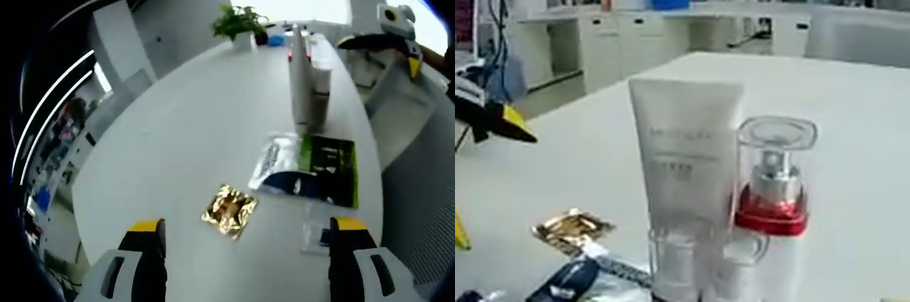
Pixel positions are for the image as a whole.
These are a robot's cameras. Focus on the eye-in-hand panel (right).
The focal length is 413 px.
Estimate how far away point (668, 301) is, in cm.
20.0
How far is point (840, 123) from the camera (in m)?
0.623
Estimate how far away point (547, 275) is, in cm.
34.8
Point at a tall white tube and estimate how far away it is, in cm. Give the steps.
Location: (688, 158)
Edges: (641, 156), (735, 161)
Size in pixels = √((735 - 641)² + (161 - 156)²) = 94 px
True size ≈ 5.0 cm
Distance from the camera = focal length × true size / size in pixels = 413 × 5.0 / 94 = 22.0 cm
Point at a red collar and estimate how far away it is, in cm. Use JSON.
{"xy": [770, 197], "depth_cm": 19.2}
